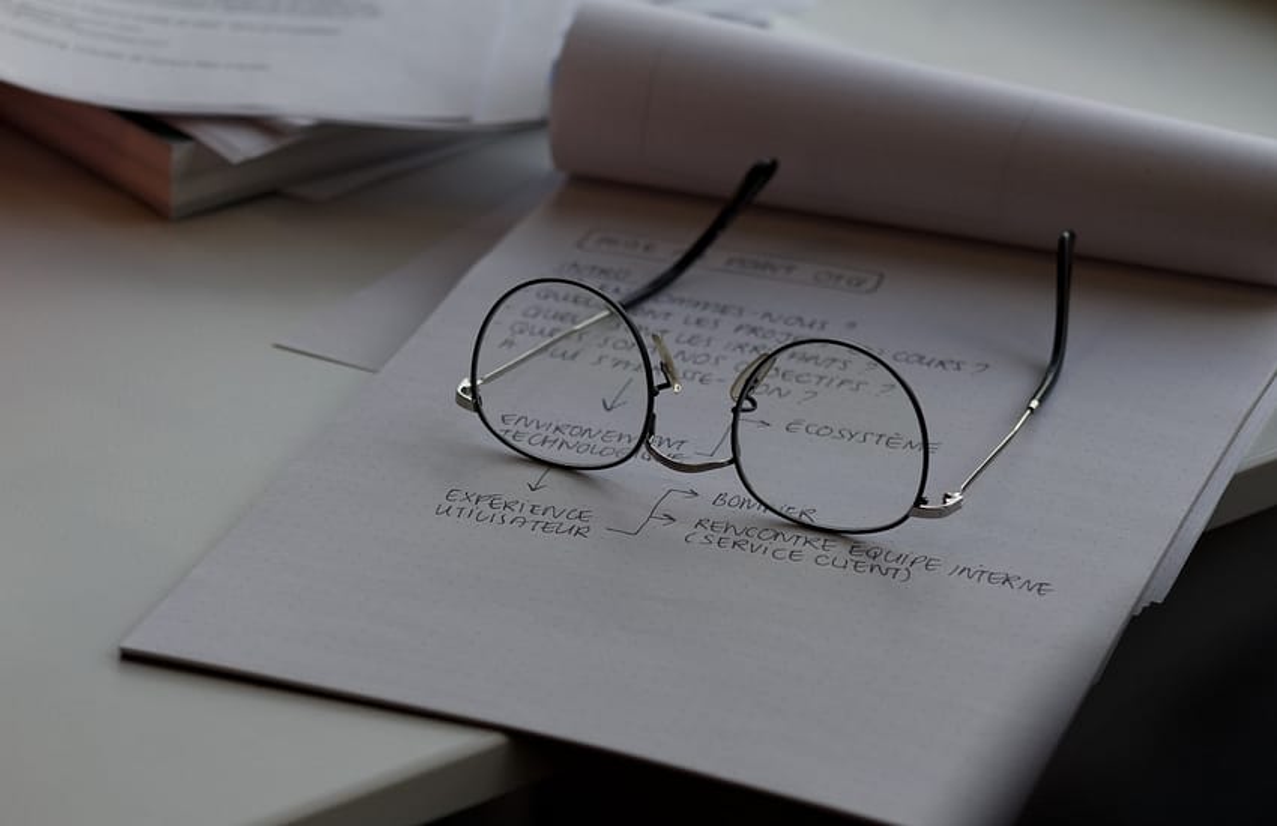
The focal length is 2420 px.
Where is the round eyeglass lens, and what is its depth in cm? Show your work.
Pixel: (831, 437)
Edges: (754, 370), (909, 508)
Span in the image = sqrt((909 - 754)**2 + (508 - 370)**2) = 208 px
Real span ~ 5.3 cm
Distance from the camera = focal length * real span / span in the image = 2420 * 5.3 / 208 = 61.7 cm
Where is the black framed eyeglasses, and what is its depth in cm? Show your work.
Pixel: (777, 398)
Edges: (470, 362), (1007, 443)
Span in the image = sqrt((1007 - 470)**2 + (443 - 362)**2) = 543 px
Real span ~ 14.1 cm
Distance from the camera = focal length * real span / span in the image = 2420 * 14.1 / 543 = 62.8 cm
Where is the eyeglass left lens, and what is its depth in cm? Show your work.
Pixel: (562, 376)
Edges: (505, 295), (621, 461)
Span in the image = sqrt((621 - 505)**2 + (461 - 295)**2) = 203 px
Real span ~ 5.4 cm
Distance from the camera = focal length * real span / span in the image = 2420 * 5.4 / 203 = 64.4 cm
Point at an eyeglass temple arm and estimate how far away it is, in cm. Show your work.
Pixel: (655, 284)
Edges: (466, 407), (778, 167)
Span in the image = sqrt((778 - 466)**2 + (407 - 167)**2) = 394 px
Real span ~ 11.8 cm
Distance from the camera = focal length * real span / span in the image = 2420 * 11.8 / 394 = 72.5 cm
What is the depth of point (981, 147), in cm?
70.8
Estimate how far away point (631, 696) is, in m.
0.537
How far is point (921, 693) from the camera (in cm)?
54.2
